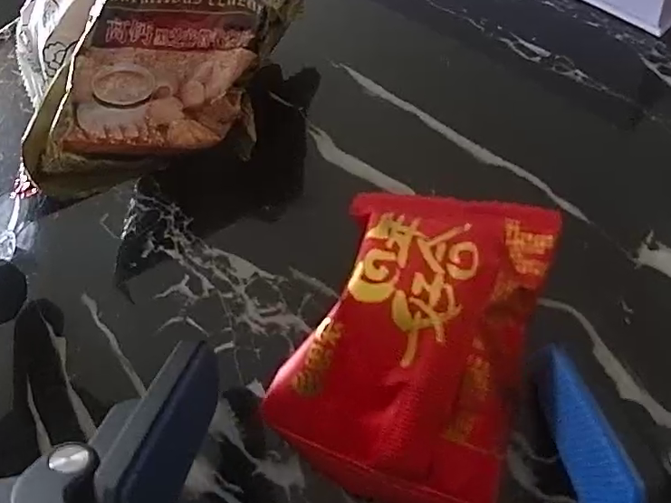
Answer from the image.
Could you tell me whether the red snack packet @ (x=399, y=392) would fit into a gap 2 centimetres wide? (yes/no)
no
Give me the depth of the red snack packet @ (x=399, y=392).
10.5 centimetres
